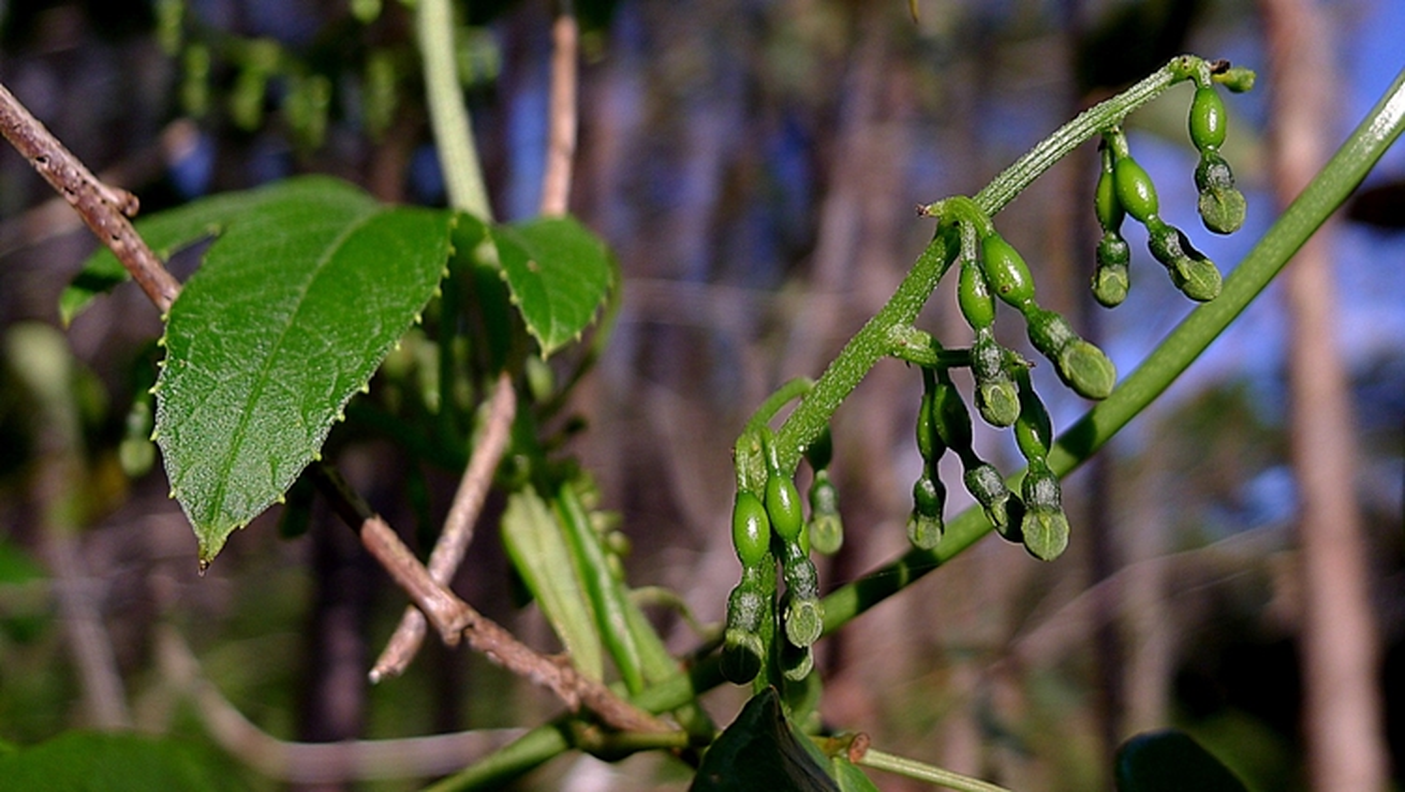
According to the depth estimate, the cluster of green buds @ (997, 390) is 7in from the camera.
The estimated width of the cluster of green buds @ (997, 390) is 1in.
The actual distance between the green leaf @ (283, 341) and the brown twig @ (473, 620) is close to 2in.
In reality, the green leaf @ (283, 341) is 1in wide.
